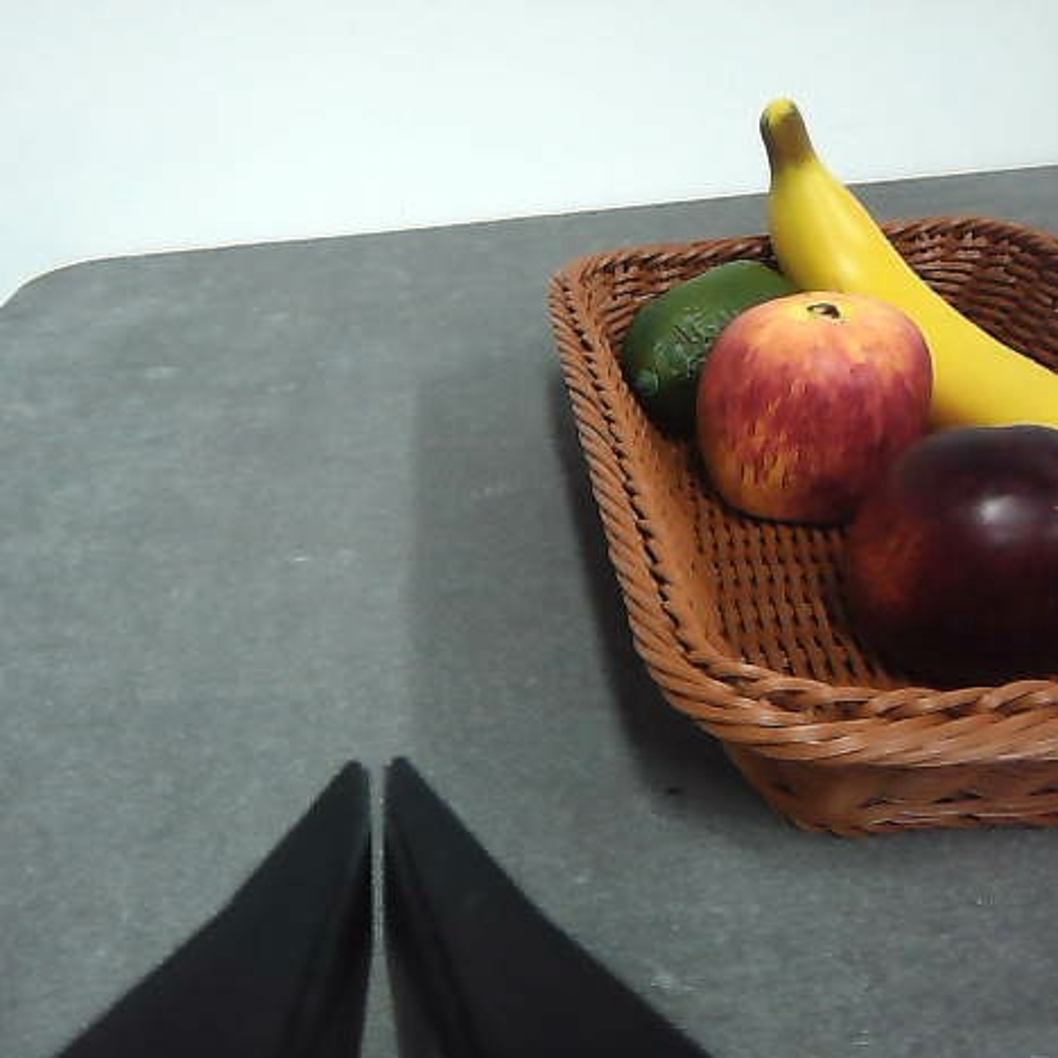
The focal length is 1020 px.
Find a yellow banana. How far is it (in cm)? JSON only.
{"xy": [830, 247], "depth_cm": 38.0}
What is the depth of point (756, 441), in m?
0.321
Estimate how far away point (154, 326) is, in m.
0.614
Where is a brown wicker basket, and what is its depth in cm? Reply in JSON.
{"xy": [817, 744], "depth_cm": 20.3}
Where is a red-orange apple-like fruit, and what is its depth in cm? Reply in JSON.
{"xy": [817, 378], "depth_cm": 30.6}
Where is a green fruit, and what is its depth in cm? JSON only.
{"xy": [670, 337], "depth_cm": 37.3}
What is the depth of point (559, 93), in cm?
65.9
